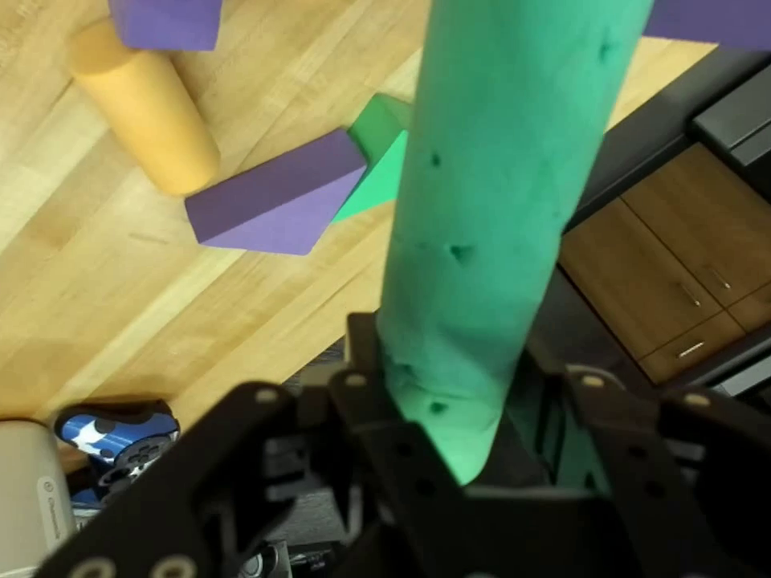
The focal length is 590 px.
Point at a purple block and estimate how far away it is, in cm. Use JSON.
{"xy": [267, 211], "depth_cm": 32.5}
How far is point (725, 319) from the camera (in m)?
2.145
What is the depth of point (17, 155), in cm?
27.7
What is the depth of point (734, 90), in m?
2.054
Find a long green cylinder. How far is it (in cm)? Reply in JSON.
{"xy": [528, 57], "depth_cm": 9.5}
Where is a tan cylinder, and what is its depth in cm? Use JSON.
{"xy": [128, 77], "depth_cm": 24.1}
